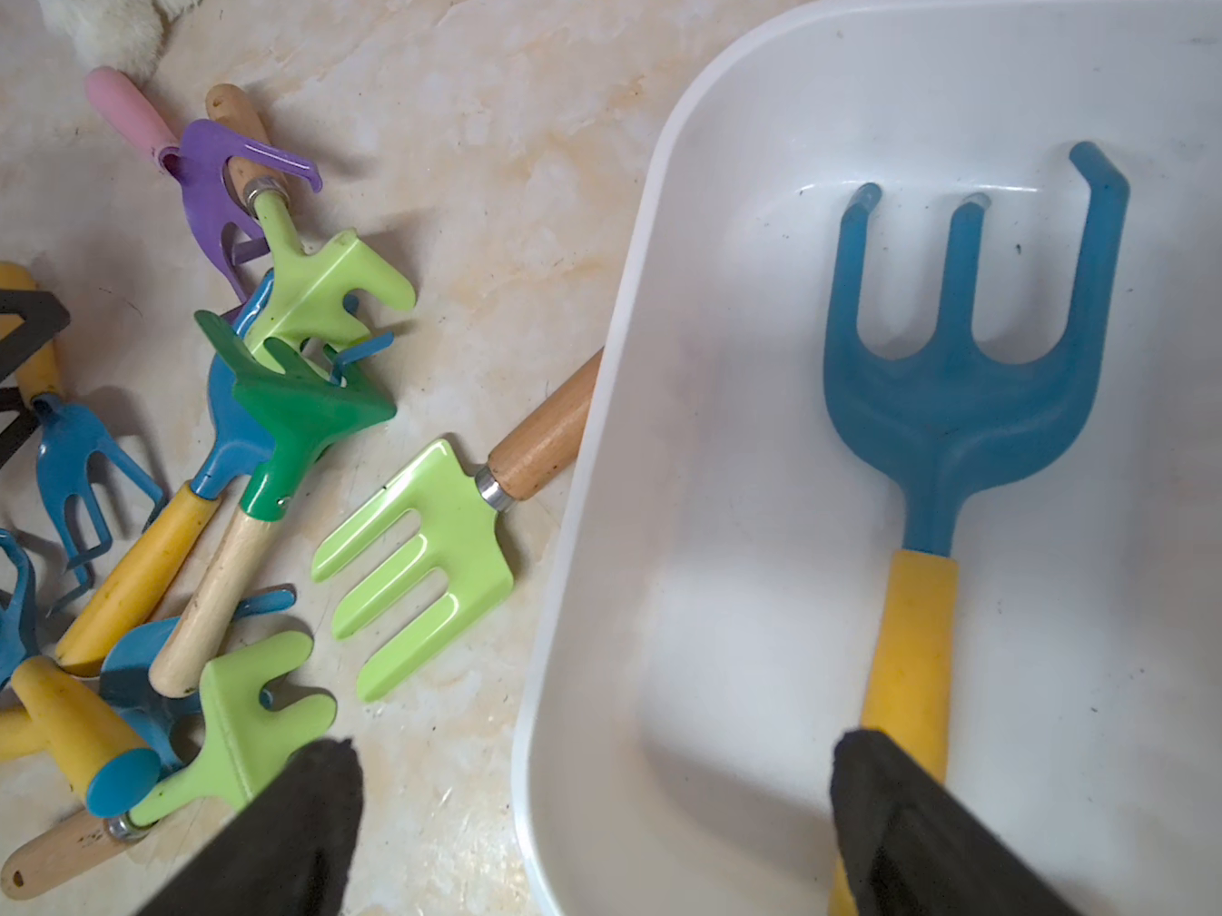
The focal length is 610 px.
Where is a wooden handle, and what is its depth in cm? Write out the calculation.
Location: (204, 621)
Opposite edges: (164, 695), (259, 520)
Span in the image = √((259 - 164)² + (695 - 520)²) = 199 px
True span ≈ 8.4 cm
Distance from the camera = focal length × true span / span in the image = 610 × 8.4 / 199 = 25.7 cm
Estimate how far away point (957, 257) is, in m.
0.194
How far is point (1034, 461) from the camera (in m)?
0.176
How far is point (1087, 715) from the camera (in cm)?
16.9
